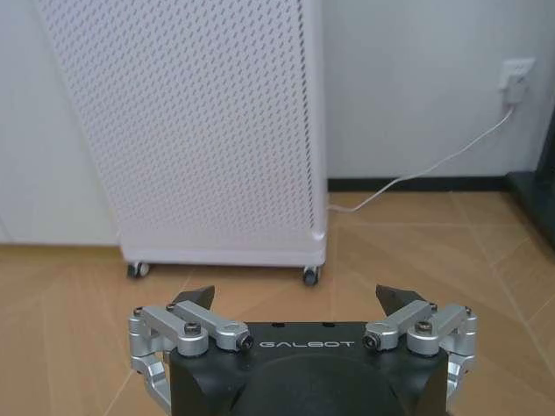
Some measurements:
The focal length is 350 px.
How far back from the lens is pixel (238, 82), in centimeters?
67.8cm

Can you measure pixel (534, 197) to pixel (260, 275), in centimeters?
82.6cm

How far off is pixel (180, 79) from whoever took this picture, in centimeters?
69.4cm

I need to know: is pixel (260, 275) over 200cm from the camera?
No

